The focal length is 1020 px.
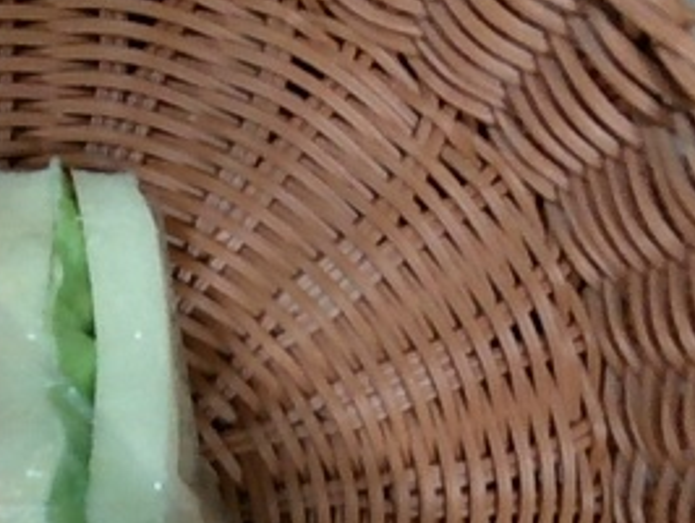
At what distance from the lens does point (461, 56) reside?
181 millimetres

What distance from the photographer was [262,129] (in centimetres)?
19.4

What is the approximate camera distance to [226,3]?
188 millimetres

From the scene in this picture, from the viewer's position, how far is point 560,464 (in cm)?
20.0

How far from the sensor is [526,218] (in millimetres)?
192

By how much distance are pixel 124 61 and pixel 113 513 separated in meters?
0.092

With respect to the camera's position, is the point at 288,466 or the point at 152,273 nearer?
the point at 152,273

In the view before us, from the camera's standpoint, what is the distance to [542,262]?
192mm

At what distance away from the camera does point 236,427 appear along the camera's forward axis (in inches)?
7.90

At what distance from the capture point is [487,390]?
19.8 cm

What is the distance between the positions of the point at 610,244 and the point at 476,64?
0.040m

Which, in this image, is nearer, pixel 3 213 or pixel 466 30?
pixel 3 213

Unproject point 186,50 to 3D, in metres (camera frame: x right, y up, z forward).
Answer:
(-0.030, 0.038, 0.190)

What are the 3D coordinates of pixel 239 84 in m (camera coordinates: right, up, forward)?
(-0.020, 0.032, 0.193)

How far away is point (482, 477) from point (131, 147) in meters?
0.094

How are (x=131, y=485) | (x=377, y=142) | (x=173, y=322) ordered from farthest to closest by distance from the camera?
(x=377, y=142) > (x=173, y=322) > (x=131, y=485)

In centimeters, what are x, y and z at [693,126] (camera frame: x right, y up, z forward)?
(5.4, 2.1, 16.5)

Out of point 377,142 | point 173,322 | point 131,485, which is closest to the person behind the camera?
point 131,485

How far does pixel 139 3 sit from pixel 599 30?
80 mm

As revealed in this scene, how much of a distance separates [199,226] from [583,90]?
7.5 centimetres

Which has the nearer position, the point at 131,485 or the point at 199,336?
the point at 131,485

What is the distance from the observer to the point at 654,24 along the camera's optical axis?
0.158 m

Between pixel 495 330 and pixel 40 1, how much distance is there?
10.4cm
